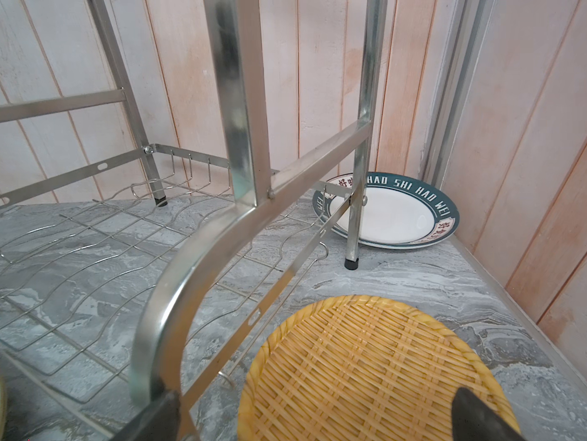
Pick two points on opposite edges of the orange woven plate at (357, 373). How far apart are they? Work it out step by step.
True size ≈ 18.4 cm
Opposite edges: (241, 397), (504, 397)
Size in the image = 504 − 241 = 263 px
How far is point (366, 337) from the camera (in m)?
0.24
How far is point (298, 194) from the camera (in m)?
0.15
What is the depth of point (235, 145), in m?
0.10
